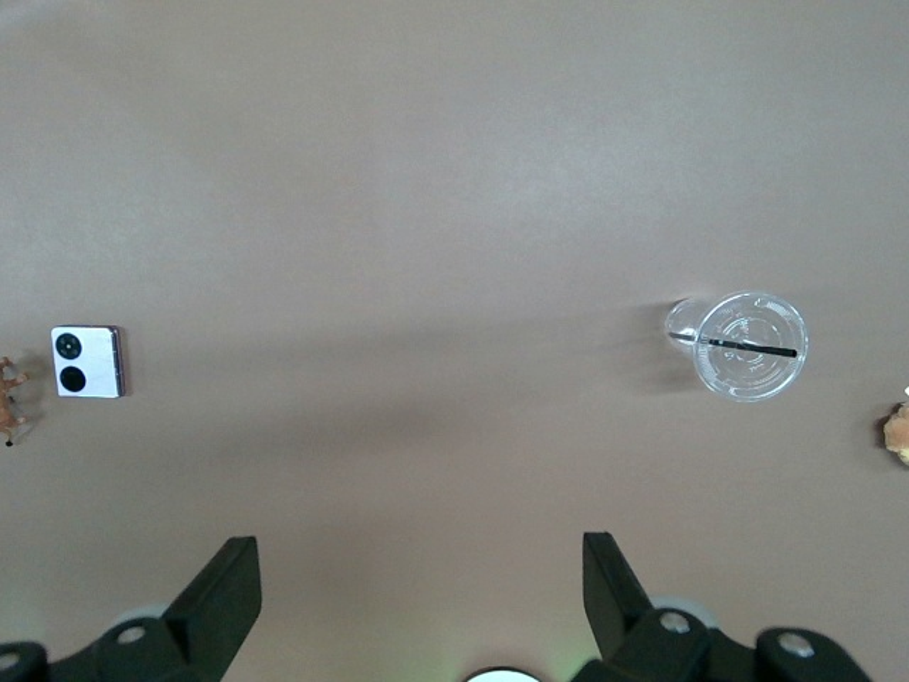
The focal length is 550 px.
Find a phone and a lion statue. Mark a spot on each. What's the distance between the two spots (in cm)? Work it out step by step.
Phone: pixel (90, 360), depth ≈ 65.3 cm
Lion statue: pixel (4, 401), depth ≈ 65.8 cm
Gap across the image ≈ 11.8 cm
Depth gap = 65.8 − 65.3 = 0.5 cm
Distance = √(gap across the image² + depth gap²) = √(11.8² + 0.5²) = 11.8 cm
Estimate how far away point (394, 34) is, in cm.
58.0
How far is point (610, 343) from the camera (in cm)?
62.5
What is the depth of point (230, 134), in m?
0.610
